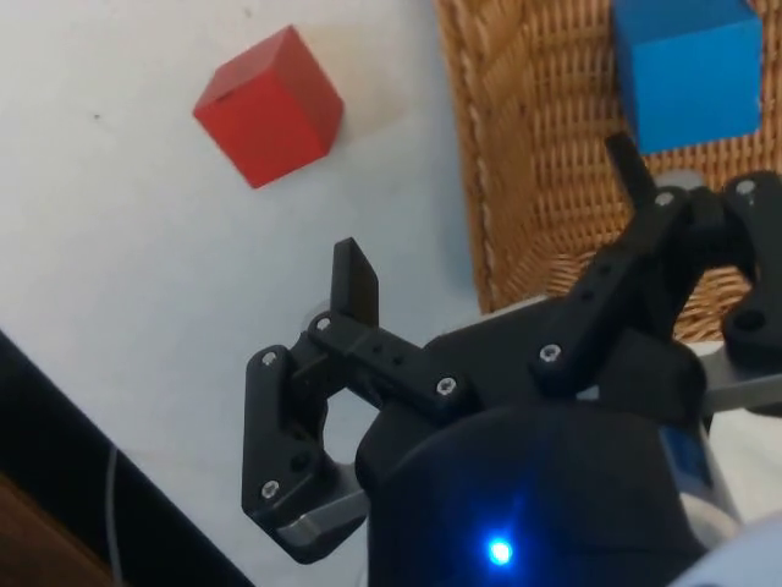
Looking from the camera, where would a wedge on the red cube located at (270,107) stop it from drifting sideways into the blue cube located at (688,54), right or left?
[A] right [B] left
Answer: [A] right
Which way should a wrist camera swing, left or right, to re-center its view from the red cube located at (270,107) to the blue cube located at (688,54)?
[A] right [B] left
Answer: [A] right
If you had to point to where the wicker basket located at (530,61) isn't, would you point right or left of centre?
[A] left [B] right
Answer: [A] left
